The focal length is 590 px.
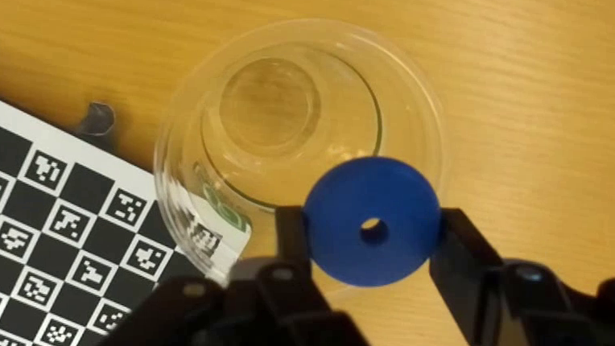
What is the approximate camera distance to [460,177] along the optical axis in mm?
311

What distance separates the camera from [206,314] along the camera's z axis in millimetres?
112

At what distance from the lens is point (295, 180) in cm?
28.5

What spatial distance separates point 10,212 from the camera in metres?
0.268

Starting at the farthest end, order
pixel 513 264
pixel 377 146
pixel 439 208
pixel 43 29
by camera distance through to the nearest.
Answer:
pixel 377 146, pixel 43 29, pixel 439 208, pixel 513 264

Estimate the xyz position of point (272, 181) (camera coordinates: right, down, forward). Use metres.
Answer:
(-0.017, 0.004, 0.283)

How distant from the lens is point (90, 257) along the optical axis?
0.282 m

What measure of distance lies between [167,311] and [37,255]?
198 millimetres

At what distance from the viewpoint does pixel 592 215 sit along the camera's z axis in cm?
33.0

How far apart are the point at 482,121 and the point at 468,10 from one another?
0.056m

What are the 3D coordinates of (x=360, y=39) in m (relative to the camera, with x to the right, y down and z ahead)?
(0.024, -0.062, 0.274)

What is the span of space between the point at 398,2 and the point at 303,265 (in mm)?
182

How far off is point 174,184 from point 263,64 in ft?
0.226

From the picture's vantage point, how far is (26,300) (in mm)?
285

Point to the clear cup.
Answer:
(303, 129)

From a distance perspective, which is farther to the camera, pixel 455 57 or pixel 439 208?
pixel 455 57

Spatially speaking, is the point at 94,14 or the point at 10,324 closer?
the point at 94,14

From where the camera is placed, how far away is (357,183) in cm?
15.7
